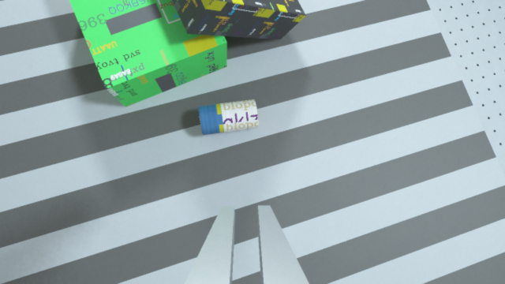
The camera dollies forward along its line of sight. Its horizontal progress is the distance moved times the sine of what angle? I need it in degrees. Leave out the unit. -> 12
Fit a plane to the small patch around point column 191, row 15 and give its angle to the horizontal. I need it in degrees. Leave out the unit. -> 53
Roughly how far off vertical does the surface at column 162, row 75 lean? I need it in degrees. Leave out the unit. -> 0
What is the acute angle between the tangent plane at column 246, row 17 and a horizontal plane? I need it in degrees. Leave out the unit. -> 90
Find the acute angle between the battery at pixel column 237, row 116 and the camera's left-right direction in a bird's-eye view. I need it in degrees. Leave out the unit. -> 9
